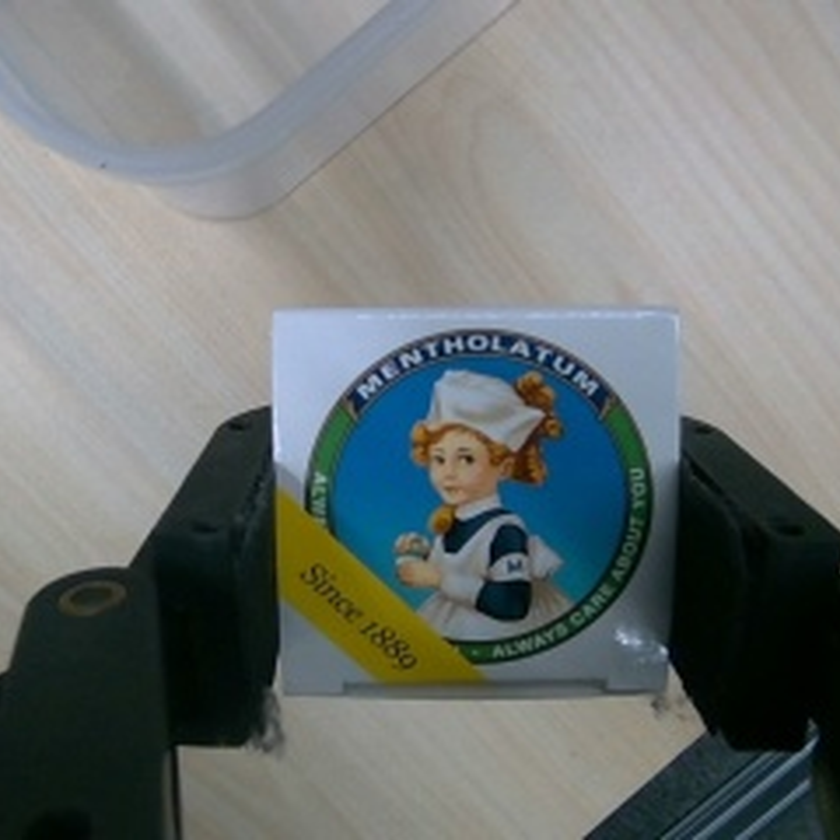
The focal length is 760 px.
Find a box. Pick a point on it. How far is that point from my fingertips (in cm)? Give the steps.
Where the fingertips would meet: at (458, 463), depth ≈ 11.2 cm
Box: at (477, 421), depth ≈ 8.3 cm
Forward = object depth - fingertip depth = 8.3 - 11.2 = -2.9 cm
Right of the fingertips ≈ 0.0 cm
Down from the fingertips ≈ -0.6 cm
Total distance = √(forward² + right² + down²) = √((-2.9)² + 0.0² + (-0.6)²) = 3.0 cm
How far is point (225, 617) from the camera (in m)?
0.072
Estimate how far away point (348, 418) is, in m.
0.084
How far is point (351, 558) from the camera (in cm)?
8.5
